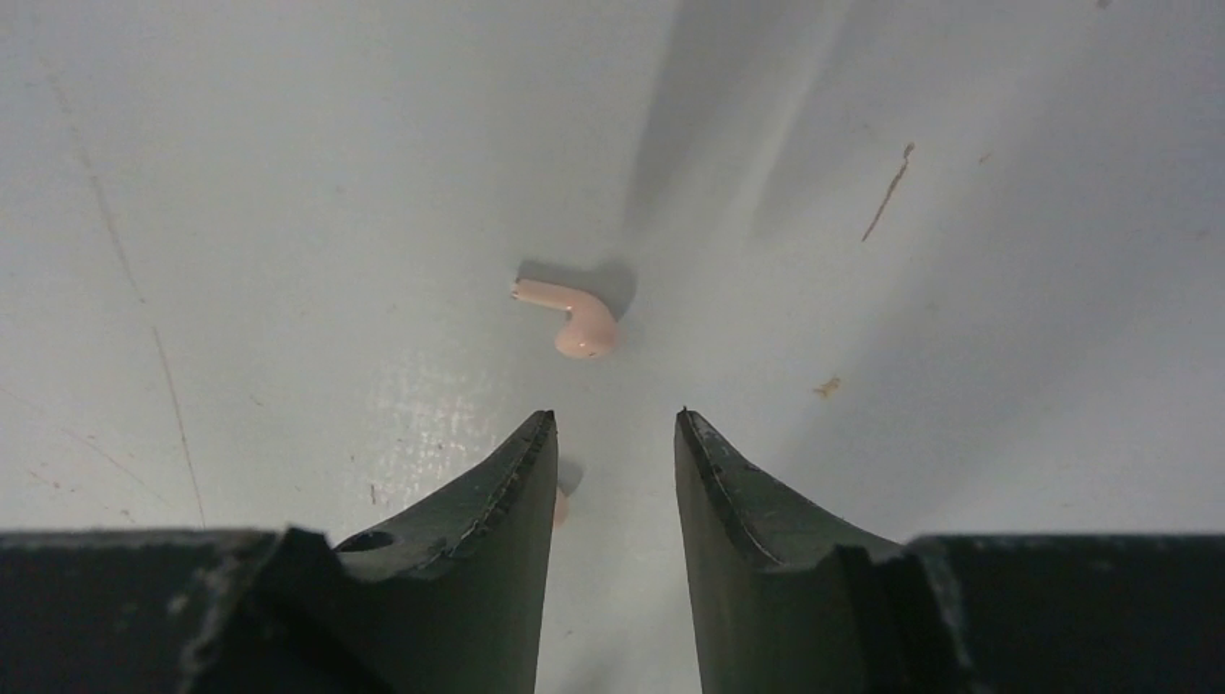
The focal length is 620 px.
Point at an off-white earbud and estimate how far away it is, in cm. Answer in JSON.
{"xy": [584, 340], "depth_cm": 18.1}
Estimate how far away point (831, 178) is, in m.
0.15
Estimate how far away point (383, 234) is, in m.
0.17
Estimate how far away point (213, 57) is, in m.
0.14
